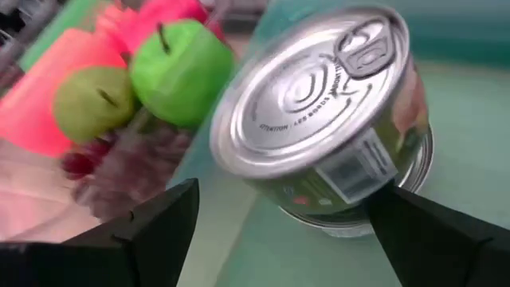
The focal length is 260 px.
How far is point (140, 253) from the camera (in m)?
0.06
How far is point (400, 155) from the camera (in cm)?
8.6
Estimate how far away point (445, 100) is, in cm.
15.3
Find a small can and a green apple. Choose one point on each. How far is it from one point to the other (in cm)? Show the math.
Small can: at (319, 128), depth ≈ 8.2 cm
Green apple: at (183, 60), depth ≈ 17.5 cm
Gap across the image ≈ 8.7 cm
Depth gap = 17.5 − 8.2 = 9.3 cm
Straight-line distance = √(gap across the image² + depth gap²) = √(8.7² + 9.3²) = 12.7 cm
